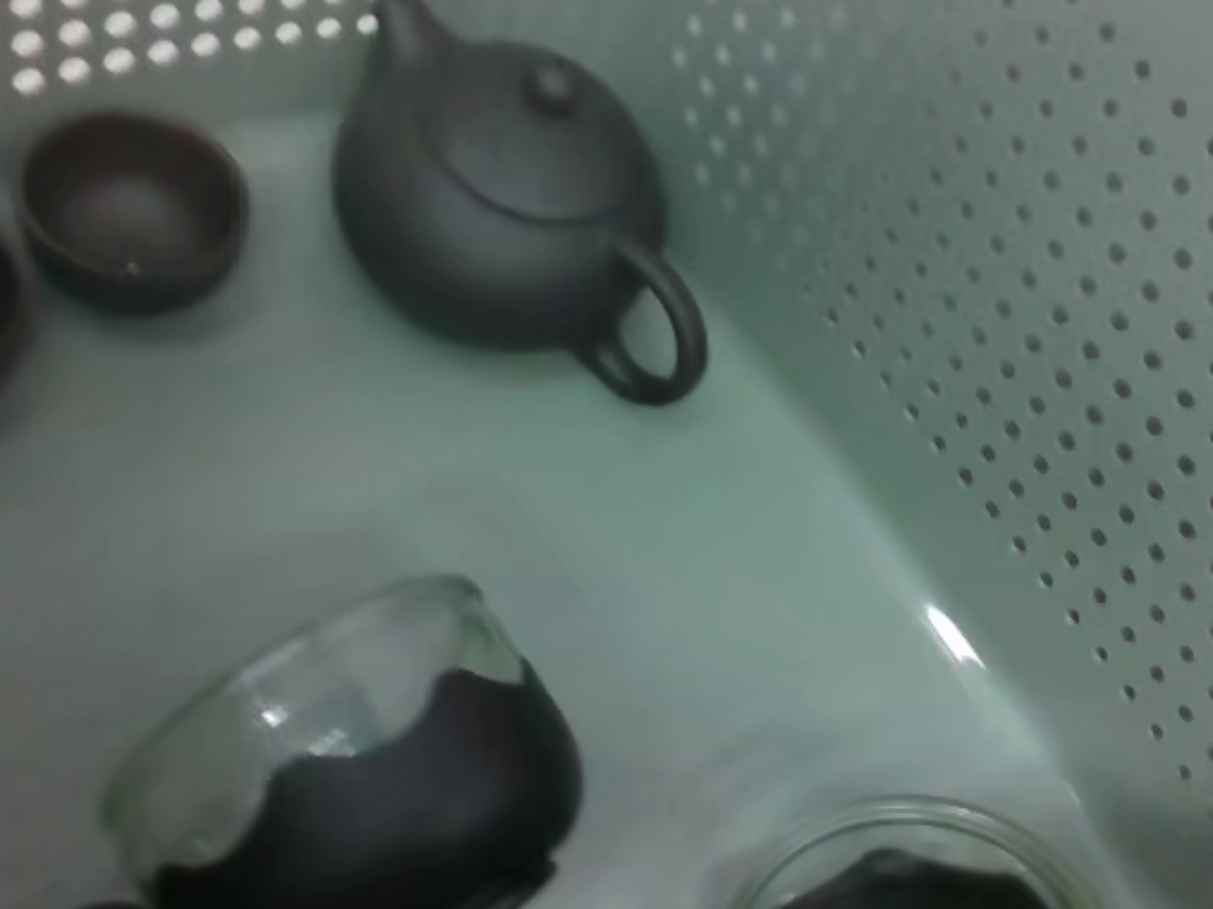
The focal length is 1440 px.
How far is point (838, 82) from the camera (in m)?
0.321
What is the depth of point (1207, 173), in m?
0.263
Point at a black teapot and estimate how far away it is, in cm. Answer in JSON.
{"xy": [498, 185], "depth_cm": 32.4}
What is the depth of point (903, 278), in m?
0.329
